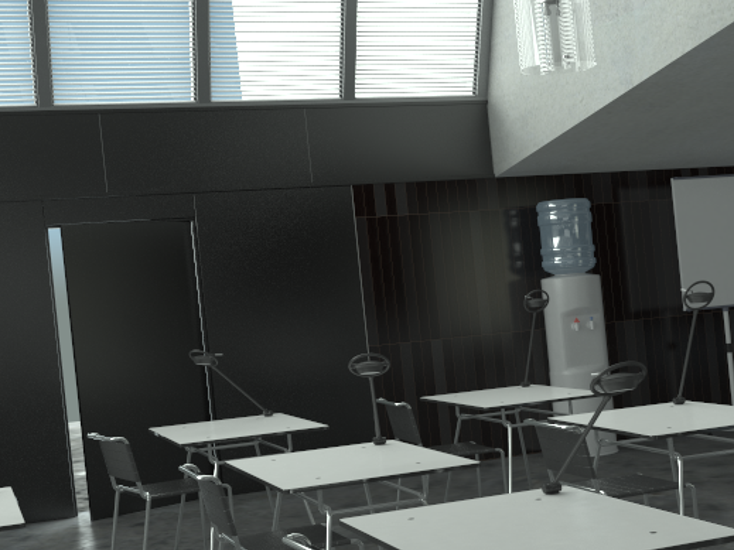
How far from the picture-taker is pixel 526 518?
126 inches

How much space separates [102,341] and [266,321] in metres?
1.10

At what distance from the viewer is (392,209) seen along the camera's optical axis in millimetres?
8596

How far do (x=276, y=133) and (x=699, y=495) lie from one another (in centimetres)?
361

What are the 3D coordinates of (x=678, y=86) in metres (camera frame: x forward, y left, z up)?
(7.15, -1.79, 1.08)

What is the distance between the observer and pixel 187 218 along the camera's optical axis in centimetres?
819

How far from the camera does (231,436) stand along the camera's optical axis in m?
5.76

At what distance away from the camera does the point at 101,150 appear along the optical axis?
799 cm

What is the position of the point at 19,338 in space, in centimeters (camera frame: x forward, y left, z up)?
(779, 213, -39)

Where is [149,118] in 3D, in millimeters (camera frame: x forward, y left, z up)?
(8103, 1386, 1000)

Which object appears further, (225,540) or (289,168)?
(289,168)

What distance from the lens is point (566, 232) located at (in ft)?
28.0

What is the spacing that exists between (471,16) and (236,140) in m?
1.87

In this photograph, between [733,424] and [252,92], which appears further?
[252,92]

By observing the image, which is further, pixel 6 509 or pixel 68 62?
pixel 68 62

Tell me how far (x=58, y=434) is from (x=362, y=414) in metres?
1.98

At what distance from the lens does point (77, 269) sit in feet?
25.3

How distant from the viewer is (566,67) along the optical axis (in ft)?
19.6

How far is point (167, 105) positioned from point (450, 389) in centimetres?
270

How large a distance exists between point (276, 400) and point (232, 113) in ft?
6.25

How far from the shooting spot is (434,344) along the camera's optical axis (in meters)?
8.65

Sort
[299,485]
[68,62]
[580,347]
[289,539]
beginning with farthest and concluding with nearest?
[580,347] → [68,62] → [299,485] → [289,539]

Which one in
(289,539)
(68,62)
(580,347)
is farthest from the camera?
(580,347)
